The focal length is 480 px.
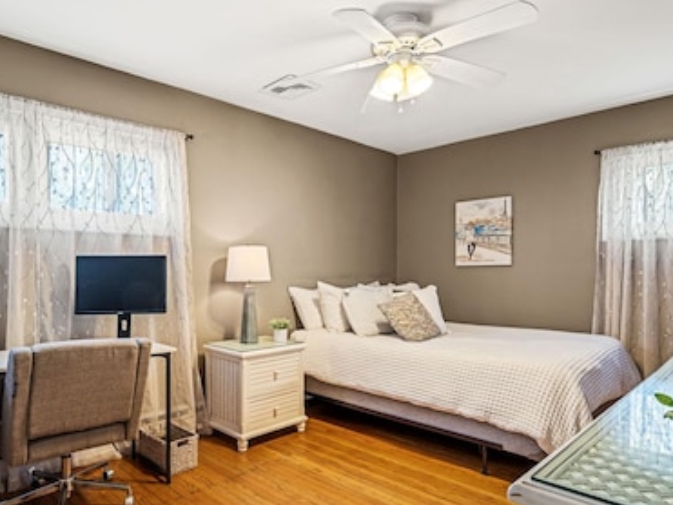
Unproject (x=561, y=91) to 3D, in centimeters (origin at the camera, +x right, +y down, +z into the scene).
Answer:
(158, -115, 382)

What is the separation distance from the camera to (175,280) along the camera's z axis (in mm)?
3213

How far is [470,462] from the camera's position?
3150mm

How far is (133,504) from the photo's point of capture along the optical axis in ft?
7.31

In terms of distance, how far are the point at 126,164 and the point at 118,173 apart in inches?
3.2

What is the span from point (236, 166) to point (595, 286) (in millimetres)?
3084

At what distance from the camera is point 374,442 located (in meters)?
3.41

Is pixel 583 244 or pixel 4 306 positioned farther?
pixel 583 244

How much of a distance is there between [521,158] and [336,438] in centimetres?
302

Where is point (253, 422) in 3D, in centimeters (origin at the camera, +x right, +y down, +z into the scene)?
(-59, 116, 317)

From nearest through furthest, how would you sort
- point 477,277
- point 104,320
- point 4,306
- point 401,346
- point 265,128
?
point 4,306
point 104,320
point 401,346
point 265,128
point 477,277

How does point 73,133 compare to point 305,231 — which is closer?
point 73,133

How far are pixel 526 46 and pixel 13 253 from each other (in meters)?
3.14

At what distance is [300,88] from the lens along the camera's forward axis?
297 cm

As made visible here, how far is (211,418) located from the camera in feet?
10.9

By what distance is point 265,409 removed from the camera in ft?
10.7

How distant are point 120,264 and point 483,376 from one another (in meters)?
2.27

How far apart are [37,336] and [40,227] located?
2.06 ft

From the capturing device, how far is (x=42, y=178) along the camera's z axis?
8.41 ft

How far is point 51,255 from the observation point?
258 cm

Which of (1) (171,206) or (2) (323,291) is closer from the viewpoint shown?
(1) (171,206)

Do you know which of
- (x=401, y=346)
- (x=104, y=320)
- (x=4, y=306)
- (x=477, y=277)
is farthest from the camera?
(x=477, y=277)

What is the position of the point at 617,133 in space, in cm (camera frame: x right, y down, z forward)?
(218, -93, 426)
